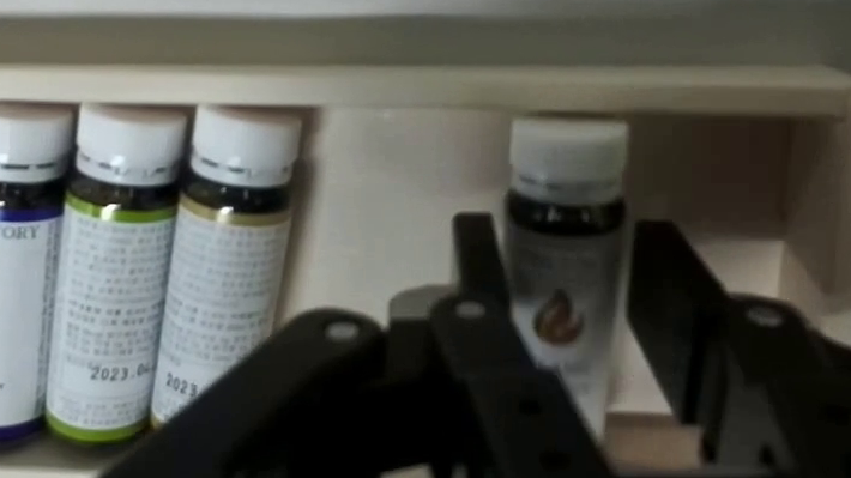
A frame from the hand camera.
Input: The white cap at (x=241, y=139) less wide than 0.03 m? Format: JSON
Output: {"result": true}
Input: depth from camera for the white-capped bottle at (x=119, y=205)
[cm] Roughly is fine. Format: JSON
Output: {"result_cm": 18}
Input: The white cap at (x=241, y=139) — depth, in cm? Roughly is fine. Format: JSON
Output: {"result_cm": 18}
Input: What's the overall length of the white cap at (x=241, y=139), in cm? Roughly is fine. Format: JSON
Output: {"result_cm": 2}
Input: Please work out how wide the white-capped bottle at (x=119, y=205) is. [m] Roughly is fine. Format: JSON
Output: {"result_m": 0.02}
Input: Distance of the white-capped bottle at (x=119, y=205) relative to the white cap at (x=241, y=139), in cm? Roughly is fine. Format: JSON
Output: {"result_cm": 3}
